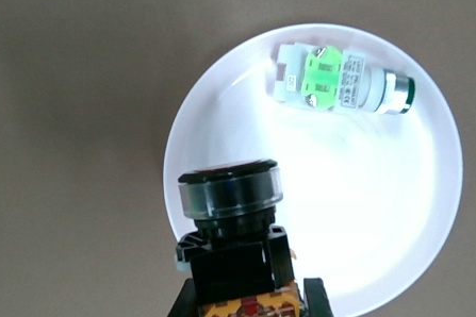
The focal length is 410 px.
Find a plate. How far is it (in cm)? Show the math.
Position in the image: (367, 209)
Endpoints: (188, 93), (452, 223)
Apparent size = √((452 − 188)² + (223 − 93)²) = 294 px
True size ≈ 18.3 cm
Depth = focal length × true size ÷ apparent size = 410 × 18.3 ÷ 294 = 25.5 cm
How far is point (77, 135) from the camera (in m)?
0.247
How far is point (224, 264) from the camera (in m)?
0.131
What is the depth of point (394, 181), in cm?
27.1
